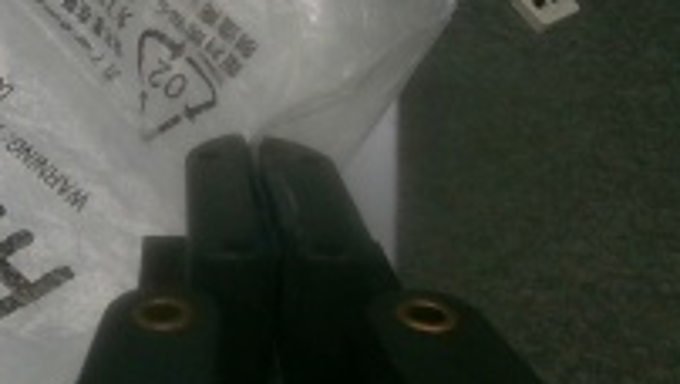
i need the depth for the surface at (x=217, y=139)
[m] 0.113
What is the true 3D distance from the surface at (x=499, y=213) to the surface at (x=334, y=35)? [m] 0.890
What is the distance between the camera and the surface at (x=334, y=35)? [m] 0.129
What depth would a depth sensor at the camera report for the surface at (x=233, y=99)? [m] 0.124
